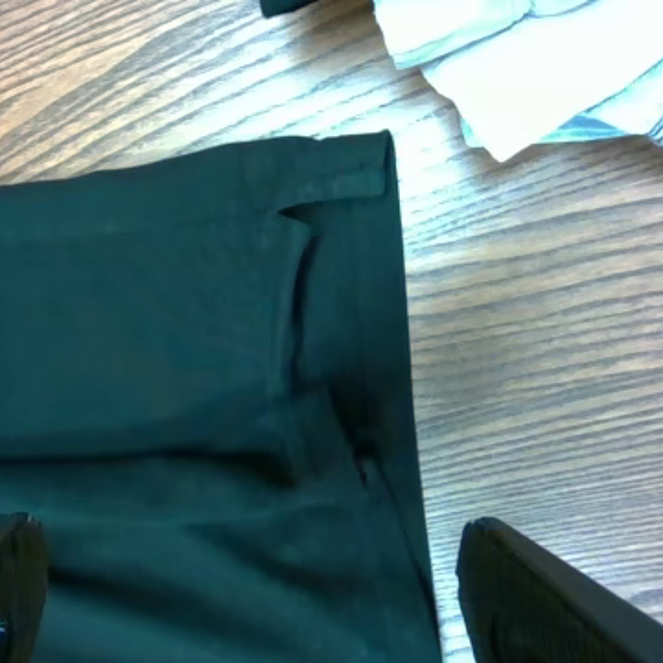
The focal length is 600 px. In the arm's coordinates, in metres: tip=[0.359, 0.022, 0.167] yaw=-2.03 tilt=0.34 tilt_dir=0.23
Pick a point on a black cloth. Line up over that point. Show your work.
Black cloth: pixel (94, 350)
Where the gripper would land: (340, 343)
Gap right in the picture ≈ -0.119 m
Gap up in the picture ≈ -0.010 m
Picture right, in the arm's axes = (cos(yaw), sin(yaw)) = (cos(-2.03), sin(-2.03)) = (-0.443, -0.896)
Picture up, in the arm's axes = (-sin(yaw), cos(yaw)) = (0.896, -0.443)
Move = gap right × picture right + gap up × picture up = -0.119 × (-0.443, -0.896) + (-0.010) × (0.896, -0.443) = (0.044, 0.111) m
New position = tip + move = (0.359, 0.022) + (0.044, 0.111) = (0.403, 0.133) m
Length of the move = √(0.044² + 0.111²) = 0.119 m
Lined up before the move (within 0.02 m)? 0.119 ≥ 0.02, so no
